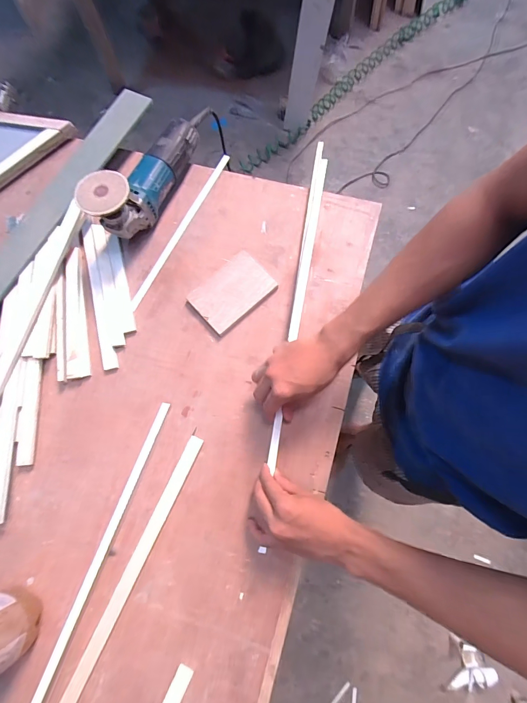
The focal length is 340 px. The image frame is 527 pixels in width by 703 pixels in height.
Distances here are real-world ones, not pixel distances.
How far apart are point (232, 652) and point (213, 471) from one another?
22.6 cm

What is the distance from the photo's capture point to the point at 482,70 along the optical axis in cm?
185.2

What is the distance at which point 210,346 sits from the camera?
54.6cm

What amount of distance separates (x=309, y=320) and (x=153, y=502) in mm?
362

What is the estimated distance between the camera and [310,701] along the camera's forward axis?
3.730ft

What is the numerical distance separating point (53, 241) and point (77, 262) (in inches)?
2.09

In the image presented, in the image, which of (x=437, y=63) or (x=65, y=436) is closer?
(x=65, y=436)

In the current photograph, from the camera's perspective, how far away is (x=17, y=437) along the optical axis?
1.691 ft

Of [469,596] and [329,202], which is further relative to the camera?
[329,202]

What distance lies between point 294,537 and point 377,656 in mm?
1172

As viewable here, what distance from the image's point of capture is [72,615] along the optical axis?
0.457 m

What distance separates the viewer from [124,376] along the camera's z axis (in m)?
0.541

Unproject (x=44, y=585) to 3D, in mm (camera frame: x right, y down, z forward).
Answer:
(-307, 327, 470)

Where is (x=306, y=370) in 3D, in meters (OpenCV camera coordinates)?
(0.053, 0.024, 0.419)

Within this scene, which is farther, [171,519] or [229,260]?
[229,260]

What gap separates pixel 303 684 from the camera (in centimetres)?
115.6

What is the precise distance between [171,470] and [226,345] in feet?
0.677

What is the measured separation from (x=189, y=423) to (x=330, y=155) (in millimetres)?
1643

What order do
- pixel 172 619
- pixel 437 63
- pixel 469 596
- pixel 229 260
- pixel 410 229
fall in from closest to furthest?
1. pixel 469 596
2. pixel 172 619
3. pixel 229 260
4. pixel 410 229
5. pixel 437 63

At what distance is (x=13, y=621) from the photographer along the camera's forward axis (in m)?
0.407

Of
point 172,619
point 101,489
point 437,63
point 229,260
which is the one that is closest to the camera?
point 172,619

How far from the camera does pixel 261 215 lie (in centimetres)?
60.7

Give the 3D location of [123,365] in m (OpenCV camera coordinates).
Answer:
(-0.225, 0.022, 0.543)
